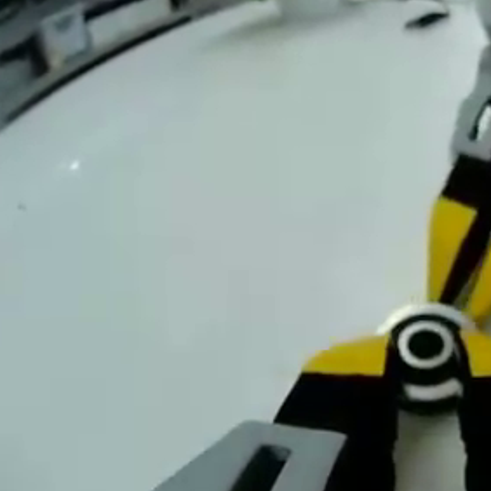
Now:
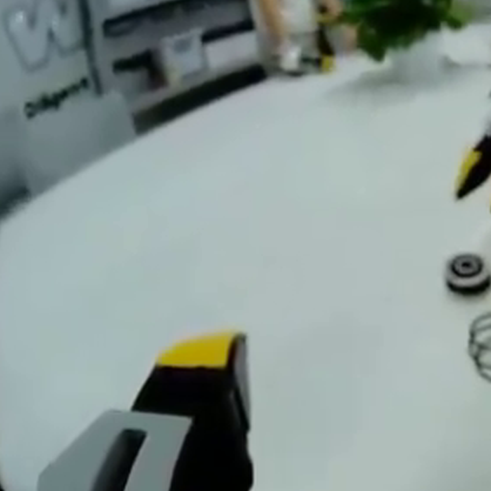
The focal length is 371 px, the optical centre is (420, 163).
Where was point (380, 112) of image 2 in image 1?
[257, 57]
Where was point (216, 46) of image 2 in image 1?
[101, 20]
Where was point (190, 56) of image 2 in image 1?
[73, 35]
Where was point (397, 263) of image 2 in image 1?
[269, 333]
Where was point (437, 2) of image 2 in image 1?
out of view
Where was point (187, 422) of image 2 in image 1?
on the gripper
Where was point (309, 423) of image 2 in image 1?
out of view
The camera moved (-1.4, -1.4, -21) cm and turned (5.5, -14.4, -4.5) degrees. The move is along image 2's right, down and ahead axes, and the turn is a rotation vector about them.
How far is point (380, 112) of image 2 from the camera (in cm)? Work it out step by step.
Match in image 1: (257, 57)
Lens distortion: too large to triangulate
Depth ≈ 76.6 cm
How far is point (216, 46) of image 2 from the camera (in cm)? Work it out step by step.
Match in image 1: (101, 20)
Lens distortion: too large to triangulate
Depth ≈ 217.1 cm
